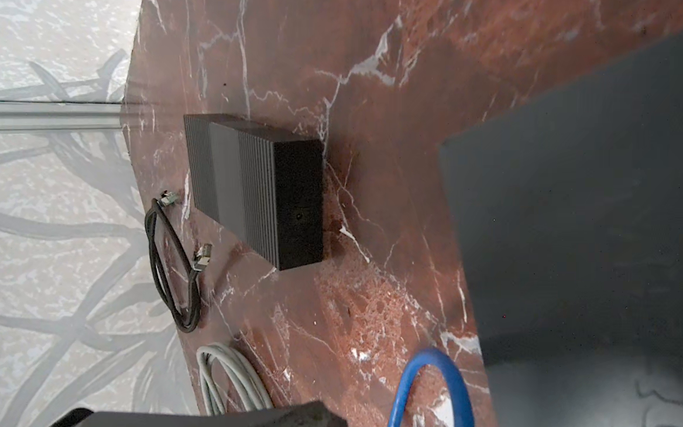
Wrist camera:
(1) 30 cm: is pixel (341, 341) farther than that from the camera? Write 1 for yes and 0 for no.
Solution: 0
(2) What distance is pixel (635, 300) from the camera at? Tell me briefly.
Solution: Judging by eye, pixel (635, 300) is 7.9 cm from the camera.
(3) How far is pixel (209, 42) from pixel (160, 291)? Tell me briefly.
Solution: The estimated distance from pixel (160, 291) to pixel (209, 42) is 38.5 cm.
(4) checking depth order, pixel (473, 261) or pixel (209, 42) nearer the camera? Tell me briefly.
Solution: Depth-wise, of pixel (473, 261) and pixel (209, 42), the nearer is pixel (473, 261).
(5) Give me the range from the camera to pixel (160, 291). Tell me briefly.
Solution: The distance from the camera to pixel (160, 291) is 59.5 cm.
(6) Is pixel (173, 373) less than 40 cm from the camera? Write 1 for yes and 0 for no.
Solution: 0
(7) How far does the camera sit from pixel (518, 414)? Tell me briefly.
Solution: Pixel (518, 414) sits 10.9 cm from the camera.
